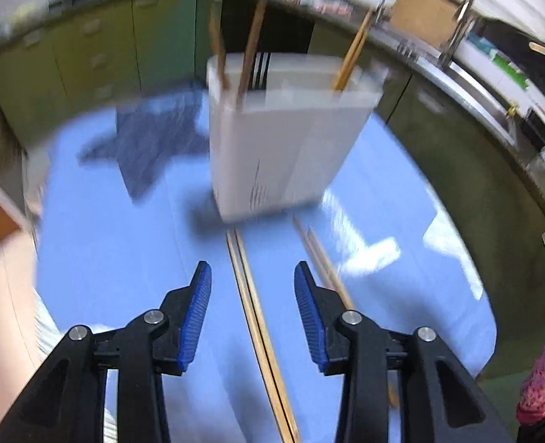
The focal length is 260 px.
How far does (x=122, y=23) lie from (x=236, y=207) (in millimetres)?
1414

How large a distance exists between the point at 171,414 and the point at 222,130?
0.826 feet

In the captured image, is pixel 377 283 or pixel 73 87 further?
pixel 73 87

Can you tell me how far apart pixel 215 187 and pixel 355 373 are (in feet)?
0.79

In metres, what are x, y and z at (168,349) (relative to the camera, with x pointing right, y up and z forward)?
(-0.030, -0.039, 0.065)

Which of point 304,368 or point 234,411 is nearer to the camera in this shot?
point 234,411

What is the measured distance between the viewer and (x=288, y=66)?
201 mm

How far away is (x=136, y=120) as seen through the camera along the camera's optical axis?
348 mm

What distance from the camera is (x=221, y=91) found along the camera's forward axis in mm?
159

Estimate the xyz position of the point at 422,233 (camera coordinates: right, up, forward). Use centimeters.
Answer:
(22.5, -2.1, 33.6)

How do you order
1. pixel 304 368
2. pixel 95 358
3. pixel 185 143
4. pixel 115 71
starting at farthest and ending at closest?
1. pixel 115 71
2. pixel 185 143
3. pixel 304 368
4. pixel 95 358

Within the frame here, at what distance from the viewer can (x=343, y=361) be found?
0.216 ft

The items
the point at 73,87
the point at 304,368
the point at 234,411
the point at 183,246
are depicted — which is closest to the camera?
the point at 234,411

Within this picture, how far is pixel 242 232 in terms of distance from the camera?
0.935ft

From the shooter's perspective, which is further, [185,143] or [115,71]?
[115,71]

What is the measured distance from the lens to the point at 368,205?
341 mm

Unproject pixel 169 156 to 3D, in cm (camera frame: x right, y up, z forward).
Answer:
(-13.9, 8.7, 32.2)

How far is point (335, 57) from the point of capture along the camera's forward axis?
2.496 ft

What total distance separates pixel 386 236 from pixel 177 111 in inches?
14.55

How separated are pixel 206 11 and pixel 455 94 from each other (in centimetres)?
132.8

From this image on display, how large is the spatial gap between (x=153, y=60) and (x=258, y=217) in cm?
152.6

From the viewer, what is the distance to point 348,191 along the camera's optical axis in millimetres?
348

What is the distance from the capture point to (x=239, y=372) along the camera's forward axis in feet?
0.69
